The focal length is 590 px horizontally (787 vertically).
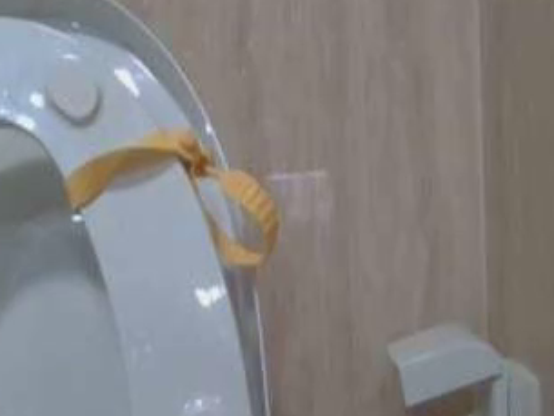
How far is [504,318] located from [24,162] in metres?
0.547

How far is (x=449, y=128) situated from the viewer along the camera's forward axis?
0.751 meters

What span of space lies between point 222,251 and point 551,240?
0.366m

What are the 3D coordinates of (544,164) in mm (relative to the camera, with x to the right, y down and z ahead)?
(279, -35, 596)

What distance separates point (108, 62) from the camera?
17.40 inches

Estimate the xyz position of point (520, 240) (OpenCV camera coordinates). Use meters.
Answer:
(0.283, 0.028, 0.659)

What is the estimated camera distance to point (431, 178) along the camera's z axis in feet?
2.443

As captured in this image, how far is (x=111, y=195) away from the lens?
41.2 centimetres

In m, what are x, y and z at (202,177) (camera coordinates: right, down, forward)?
(-0.052, -0.015, 0.423)

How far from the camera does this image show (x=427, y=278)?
73.0 cm

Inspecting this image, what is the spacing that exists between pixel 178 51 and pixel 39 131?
356mm

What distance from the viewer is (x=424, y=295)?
728mm

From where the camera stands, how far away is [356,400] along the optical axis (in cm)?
71.8

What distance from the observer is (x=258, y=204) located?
403 mm

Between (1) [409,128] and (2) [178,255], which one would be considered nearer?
(2) [178,255]

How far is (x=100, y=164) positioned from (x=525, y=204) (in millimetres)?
461

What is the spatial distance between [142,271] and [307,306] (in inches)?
14.28

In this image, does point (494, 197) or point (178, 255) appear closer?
point (178, 255)

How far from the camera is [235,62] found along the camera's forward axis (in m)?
0.762

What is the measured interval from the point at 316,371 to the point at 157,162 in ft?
1.246
